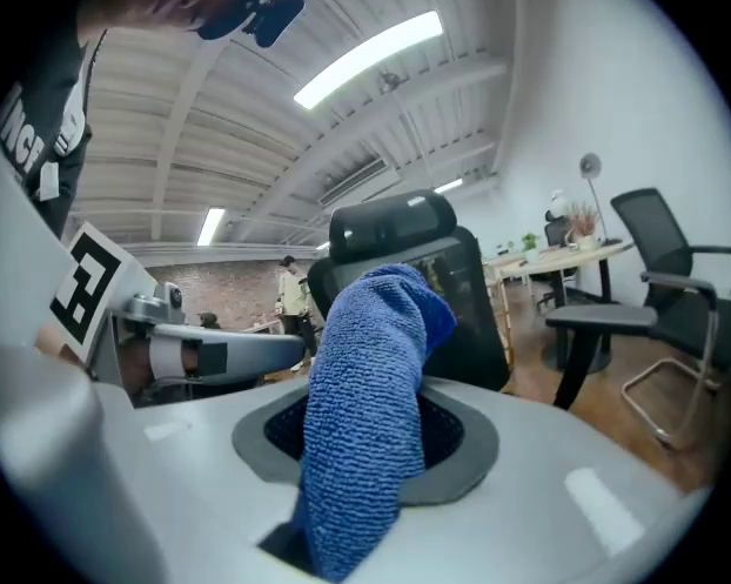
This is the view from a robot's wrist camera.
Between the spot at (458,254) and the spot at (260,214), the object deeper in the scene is the spot at (260,214).
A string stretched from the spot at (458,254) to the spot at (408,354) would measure 51cm.
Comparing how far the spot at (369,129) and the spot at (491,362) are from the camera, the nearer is the spot at (491,362).
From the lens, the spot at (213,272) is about 314cm away.
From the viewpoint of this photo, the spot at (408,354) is 7cm away.
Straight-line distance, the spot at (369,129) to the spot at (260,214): 236cm.
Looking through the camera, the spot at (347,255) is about 45cm away.
